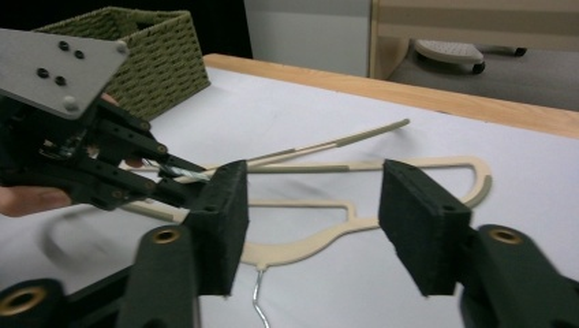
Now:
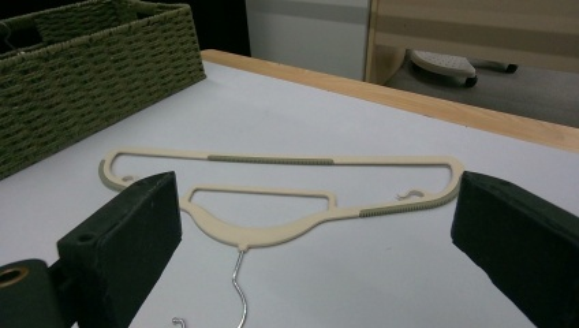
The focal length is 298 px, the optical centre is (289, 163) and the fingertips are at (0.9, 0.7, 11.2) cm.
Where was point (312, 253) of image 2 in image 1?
[334, 269]
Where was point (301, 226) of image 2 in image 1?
[320, 240]
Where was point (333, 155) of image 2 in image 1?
[348, 160]
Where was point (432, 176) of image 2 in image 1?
[454, 179]
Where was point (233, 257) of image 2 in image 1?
[252, 278]
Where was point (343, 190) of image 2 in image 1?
[361, 199]
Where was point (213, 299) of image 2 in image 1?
[235, 325]
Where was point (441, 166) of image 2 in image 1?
[463, 166]
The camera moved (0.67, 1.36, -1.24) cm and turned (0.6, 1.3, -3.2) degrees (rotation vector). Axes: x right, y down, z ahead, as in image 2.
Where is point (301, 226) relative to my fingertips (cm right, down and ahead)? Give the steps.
In image 1: (320, 240)
Lens distortion: small
Without the rotation = (320, 240) rotated by (-0.6, -1.3, 3.2) degrees = (309, 245)
Disparity in y = 245 - 226 = 19 px
Pixels from centre = 245 - 163 = 82 px
Depth = (focal length × move down - pixels from centre × move ahead) / disparity = (298 × 1.36 - 82 × (-1.24)) / 19 = (405.28 - (-101.68)) / 19 = 506.96 / 19 = 26.7 cm
Right of the camera = (x - centre x) × depth / focal length = (301 - 289) × 26.7 / 298 = 1.1 cm
Down from the camera = (y - centre y) × depth / focal length = (226 - 163) × 26.7 / 298 = 5.6 cm
From the fingertips = (right, down, depth) - fingertips = (1.1, 5.6, 26.7) - (0.9, 0.7, 11.2) = (0.2, 4.9, 15.5) cm
Between the fingers? no
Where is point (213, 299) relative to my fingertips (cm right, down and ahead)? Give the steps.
In image 1: (235, 325)
Lens distortion: small
Without the rotation = (235, 325) rotated by (-0.6, -1.3, 3.2) degrees = (218, 326)
Disparity in y = 326 - 299 = 27 px
Pixels from centre = 326 - 163 = 163 px
Depth = (focal length × move down - pixels from centre × move ahead) / disparity = (298 × 1.36 - 163 × (-1.24)) / 27 = (405.28 - (-202.12)) / 27 = 607.4 / 27 = 22.5 cm
Right of the camera = (x - centre x) × depth / focal length = (213 - 289) × 22.5 / 298 = -5.7 cm
Down from the camera = (y - centre y) × depth / focal length = (299 - 163) × 22.5 / 298 = 10.3 cm
From the fingertips = (right, down, depth) - fingertips = (-5.7, 10.3, 22.5) - (0.9, 0.7, 11.2) = (-6.6, 9.6, 11.3) cm
Between the fingers? no
